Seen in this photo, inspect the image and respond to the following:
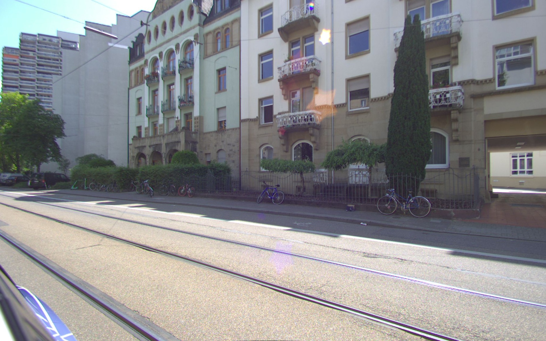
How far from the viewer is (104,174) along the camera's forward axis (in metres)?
26.0

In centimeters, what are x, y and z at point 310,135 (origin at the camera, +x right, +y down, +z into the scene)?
(273, -212, 1844)

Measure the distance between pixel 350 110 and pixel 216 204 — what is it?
10283 millimetres

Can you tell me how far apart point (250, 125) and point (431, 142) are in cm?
1478

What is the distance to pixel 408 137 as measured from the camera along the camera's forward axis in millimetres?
10489

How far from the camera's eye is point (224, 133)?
81.5ft

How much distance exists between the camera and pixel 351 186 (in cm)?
1461

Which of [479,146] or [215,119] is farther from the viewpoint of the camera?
[215,119]

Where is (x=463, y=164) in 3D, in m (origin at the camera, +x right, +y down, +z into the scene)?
(9.43, -0.24, 13.75)

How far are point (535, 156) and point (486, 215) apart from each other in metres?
27.6

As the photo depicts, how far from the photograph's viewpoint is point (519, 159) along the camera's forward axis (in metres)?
30.4

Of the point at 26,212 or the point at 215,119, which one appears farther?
the point at 215,119

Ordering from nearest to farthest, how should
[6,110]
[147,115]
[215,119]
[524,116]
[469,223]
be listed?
[469,223] → [524,116] → [215,119] → [147,115] → [6,110]

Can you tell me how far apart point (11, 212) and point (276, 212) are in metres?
10.8

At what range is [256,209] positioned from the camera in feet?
38.4

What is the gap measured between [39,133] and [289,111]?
3746 centimetres

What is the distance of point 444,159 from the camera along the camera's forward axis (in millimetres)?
14839

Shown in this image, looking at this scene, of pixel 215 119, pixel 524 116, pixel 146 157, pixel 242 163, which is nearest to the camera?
pixel 524 116

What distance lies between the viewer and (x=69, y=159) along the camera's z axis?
55.0 m

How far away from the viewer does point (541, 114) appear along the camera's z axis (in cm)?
1263

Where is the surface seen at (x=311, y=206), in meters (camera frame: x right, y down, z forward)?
(1.87, 1.56, 12.39)

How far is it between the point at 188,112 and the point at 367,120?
17.4m

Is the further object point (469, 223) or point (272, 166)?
point (272, 166)
